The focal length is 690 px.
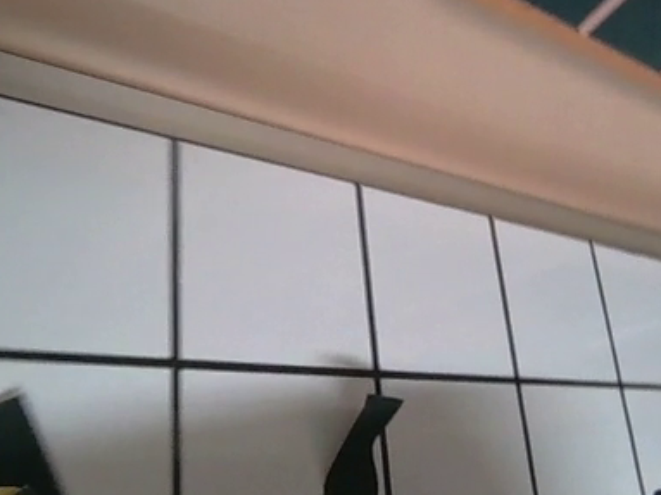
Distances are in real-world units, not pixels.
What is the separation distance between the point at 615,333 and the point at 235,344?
0.281 meters

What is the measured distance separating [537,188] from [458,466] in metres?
0.192

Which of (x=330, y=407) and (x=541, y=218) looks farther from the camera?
(x=541, y=218)

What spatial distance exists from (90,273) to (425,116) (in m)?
0.183

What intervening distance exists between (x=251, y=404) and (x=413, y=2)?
0.572 feet

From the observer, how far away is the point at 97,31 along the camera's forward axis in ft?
0.879

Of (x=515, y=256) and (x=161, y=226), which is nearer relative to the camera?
(x=161, y=226)

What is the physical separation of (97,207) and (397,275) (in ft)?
0.500

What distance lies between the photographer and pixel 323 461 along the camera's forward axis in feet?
0.938

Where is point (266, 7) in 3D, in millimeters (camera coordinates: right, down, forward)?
(-25, -93, 269)

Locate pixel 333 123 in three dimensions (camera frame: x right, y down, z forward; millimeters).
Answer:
(2, -62, 343)

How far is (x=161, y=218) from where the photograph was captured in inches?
11.05

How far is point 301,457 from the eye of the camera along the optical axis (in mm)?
280

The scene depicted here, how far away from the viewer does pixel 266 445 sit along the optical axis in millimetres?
273

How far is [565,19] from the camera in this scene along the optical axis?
0.972 feet

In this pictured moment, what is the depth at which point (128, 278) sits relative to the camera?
0.263m

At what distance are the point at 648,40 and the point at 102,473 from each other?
296 millimetres

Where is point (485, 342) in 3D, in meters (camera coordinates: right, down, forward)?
(0.085, 0.052, 0.370)

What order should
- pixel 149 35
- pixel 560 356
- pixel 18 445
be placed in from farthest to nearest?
pixel 560 356 > pixel 149 35 > pixel 18 445

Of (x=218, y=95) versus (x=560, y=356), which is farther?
(x=560, y=356)

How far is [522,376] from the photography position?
37.8 cm

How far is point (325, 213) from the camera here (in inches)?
13.13

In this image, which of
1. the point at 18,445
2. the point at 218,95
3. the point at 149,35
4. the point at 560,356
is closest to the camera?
the point at 18,445
